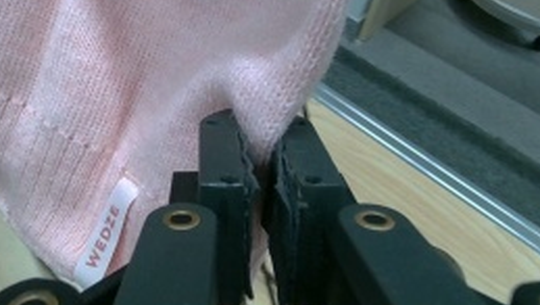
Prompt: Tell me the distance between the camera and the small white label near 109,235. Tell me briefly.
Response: About 17.0 cm.

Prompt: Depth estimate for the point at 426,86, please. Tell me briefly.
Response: Looks like 145.1 cm.

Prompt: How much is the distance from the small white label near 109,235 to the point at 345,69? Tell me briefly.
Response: About 133.7 cm, straight-line.

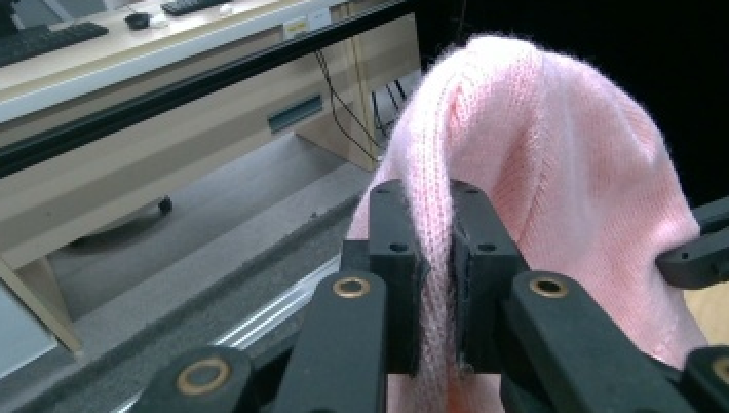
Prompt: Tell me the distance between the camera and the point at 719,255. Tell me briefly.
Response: About 17.7 cm.

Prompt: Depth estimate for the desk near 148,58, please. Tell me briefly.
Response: Looks like 109.8 cm.

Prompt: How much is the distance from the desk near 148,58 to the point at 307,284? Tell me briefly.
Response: About 75.3 cm, straight-line.

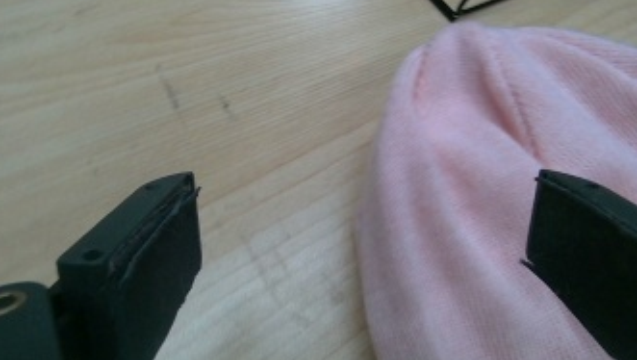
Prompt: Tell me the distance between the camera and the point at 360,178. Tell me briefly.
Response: About 18.9 cm.

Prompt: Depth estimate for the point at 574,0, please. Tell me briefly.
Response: Looks like 25.8 cm.

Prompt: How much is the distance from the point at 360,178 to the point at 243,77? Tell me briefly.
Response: About 7.9 cm, straight-line.

